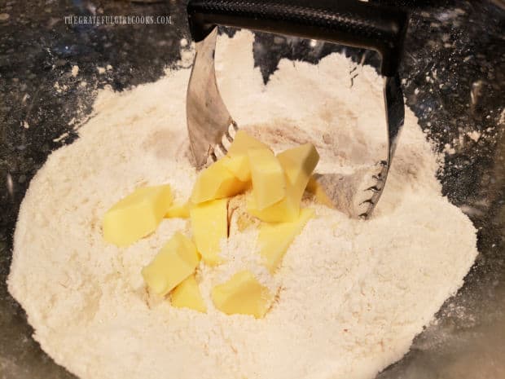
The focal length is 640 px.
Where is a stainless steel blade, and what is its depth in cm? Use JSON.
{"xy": [392, 137], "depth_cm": 25.1}
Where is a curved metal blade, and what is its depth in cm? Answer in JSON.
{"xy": [205, 103], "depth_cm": 29.8}
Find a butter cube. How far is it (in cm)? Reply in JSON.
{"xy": [294, 185], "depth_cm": 26.4}
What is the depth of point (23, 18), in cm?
35.3
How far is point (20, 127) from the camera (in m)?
0.311
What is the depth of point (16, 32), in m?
0.346
